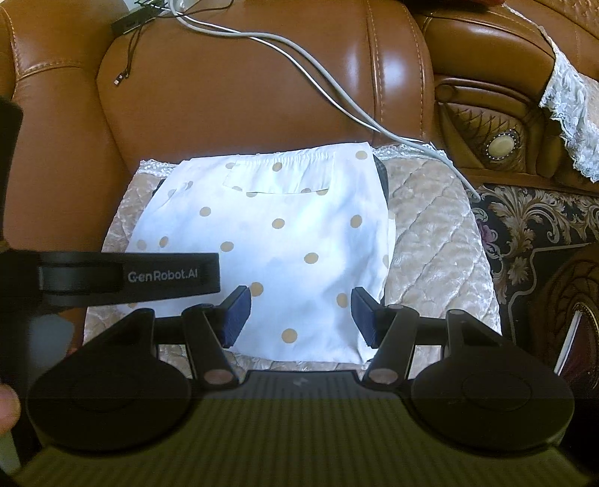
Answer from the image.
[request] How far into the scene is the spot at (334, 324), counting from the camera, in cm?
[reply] 23.5 centimeters
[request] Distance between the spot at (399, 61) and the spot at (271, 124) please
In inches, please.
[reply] 8.4 inches
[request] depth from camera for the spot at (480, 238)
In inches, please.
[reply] 11.3 inches
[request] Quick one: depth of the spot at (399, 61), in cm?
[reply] 32.7 centimeters
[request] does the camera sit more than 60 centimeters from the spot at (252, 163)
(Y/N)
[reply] N
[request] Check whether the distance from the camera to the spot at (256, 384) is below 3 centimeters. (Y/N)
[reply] N
